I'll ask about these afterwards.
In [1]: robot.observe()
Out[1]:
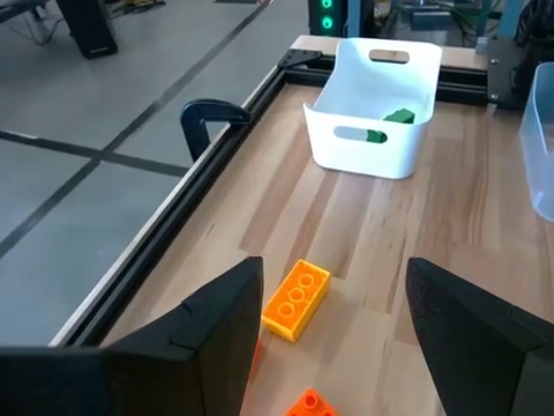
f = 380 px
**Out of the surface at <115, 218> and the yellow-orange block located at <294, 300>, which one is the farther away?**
surface at <115, 218>

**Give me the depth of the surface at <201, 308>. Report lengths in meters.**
0.073

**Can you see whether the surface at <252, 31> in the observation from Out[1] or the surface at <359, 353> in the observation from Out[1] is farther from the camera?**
surface at <252, 31> in the observation from Out[1]

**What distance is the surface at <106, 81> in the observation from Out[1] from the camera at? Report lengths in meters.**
2.657

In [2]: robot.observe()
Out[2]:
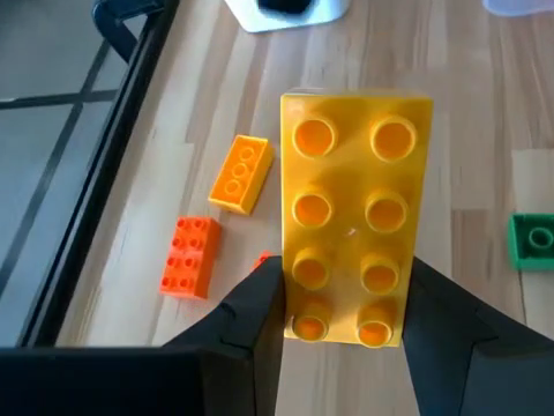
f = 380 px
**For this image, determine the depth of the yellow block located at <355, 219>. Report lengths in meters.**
0.085

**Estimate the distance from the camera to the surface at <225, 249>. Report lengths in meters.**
0.315

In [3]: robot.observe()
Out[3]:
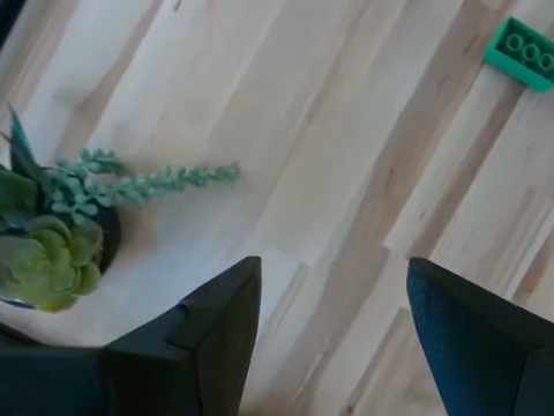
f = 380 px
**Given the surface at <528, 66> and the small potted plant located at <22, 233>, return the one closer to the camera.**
small potted plant located at <22, 233>

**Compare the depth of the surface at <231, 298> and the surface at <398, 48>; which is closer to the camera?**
surface at <231, 298>

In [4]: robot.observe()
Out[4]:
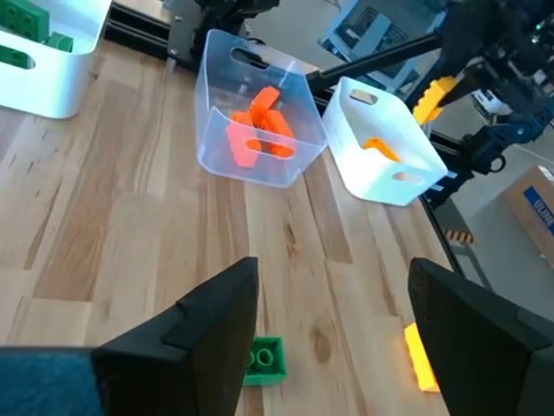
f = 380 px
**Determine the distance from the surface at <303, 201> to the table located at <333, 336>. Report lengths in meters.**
0.175

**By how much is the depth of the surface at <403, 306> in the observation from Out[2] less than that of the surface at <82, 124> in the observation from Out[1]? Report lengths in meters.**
2.198

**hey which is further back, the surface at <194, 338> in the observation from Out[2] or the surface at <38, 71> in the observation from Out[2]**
surface at <38, 71> in the observation from Out[2]

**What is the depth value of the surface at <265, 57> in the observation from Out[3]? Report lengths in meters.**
0.321

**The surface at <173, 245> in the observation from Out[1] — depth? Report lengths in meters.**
0.398

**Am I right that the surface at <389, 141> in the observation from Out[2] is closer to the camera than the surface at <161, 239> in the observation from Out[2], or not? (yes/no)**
Yes

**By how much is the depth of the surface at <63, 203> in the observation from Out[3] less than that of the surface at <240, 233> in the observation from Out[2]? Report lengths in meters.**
0.050

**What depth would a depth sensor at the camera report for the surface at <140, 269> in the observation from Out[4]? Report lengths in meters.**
0.323

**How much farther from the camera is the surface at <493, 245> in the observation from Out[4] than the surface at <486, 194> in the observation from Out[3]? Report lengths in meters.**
1.981

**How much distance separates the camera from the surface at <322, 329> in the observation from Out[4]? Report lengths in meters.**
0.358

